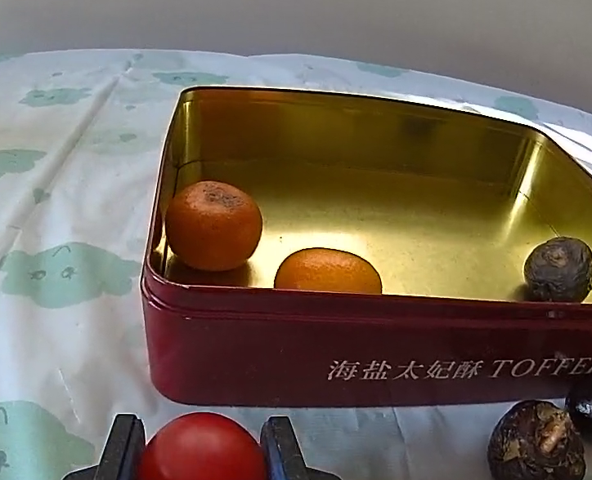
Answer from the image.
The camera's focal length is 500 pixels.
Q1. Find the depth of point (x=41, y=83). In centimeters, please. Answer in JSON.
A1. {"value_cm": 40.9}

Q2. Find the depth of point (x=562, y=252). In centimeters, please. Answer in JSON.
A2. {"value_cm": 23.2}

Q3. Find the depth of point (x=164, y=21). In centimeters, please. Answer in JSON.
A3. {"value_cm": 59.9}

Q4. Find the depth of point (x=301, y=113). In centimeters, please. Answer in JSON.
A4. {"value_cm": 29.1}

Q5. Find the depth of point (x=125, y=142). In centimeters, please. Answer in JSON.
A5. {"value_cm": 31.8}

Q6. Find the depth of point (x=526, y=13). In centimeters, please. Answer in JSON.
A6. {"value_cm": 60.1}

